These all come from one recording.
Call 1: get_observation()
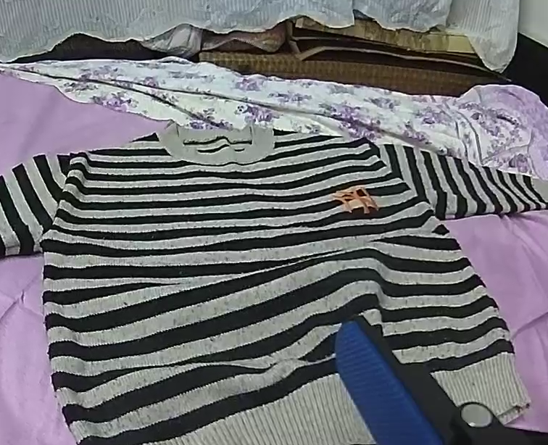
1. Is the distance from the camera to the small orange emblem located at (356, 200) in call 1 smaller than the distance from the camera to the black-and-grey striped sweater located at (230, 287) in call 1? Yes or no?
no
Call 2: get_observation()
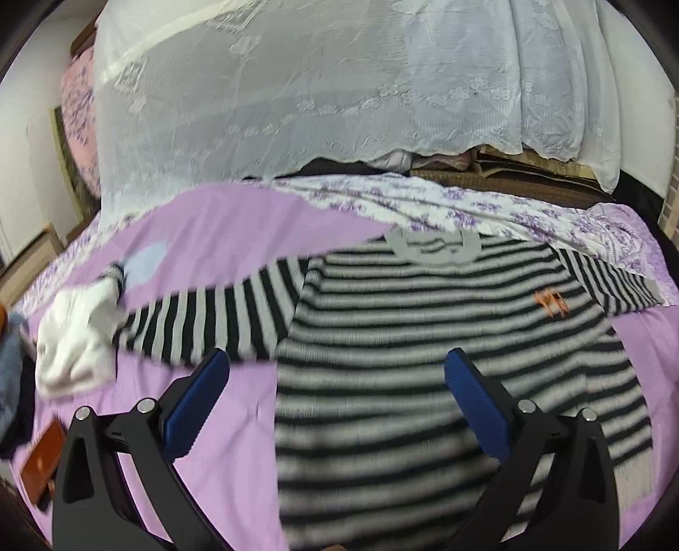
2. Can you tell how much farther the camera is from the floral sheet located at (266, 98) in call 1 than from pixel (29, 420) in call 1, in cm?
approximately 43.2 cm
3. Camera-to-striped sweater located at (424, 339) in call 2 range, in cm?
approximately 25.8 cm
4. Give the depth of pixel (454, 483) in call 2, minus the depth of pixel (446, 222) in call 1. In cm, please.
-40.4 cm
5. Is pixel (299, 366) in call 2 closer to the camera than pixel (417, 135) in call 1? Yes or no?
yes
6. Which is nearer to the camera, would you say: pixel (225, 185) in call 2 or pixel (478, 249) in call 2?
pixel (478, 249) in call 2
